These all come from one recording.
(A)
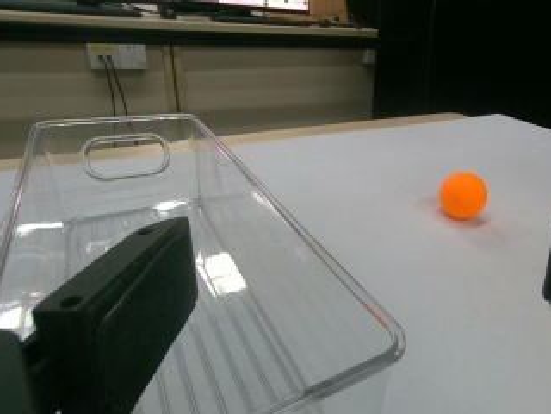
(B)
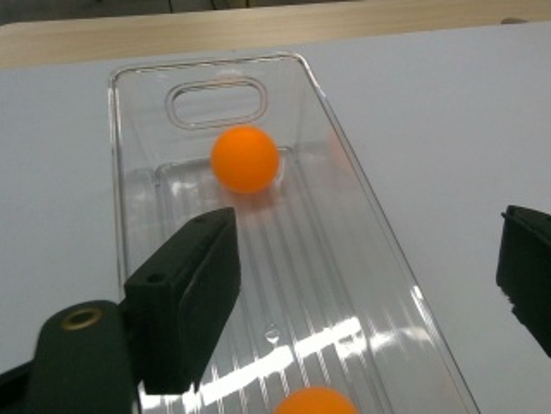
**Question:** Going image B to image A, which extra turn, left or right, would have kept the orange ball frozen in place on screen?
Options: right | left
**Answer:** right

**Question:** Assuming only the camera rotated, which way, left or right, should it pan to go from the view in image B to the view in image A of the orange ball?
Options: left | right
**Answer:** left

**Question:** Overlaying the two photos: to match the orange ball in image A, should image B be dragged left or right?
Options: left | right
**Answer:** right

